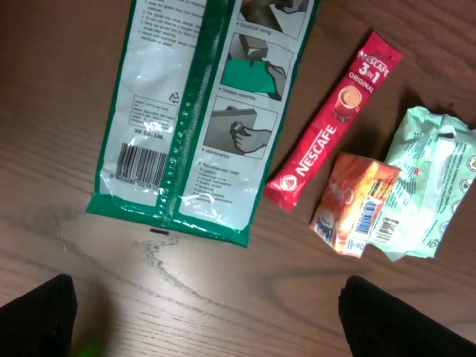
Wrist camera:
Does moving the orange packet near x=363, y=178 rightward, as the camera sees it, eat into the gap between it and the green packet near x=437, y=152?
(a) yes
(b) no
a

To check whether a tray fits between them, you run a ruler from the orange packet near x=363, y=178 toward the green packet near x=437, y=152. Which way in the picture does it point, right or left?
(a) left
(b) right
b

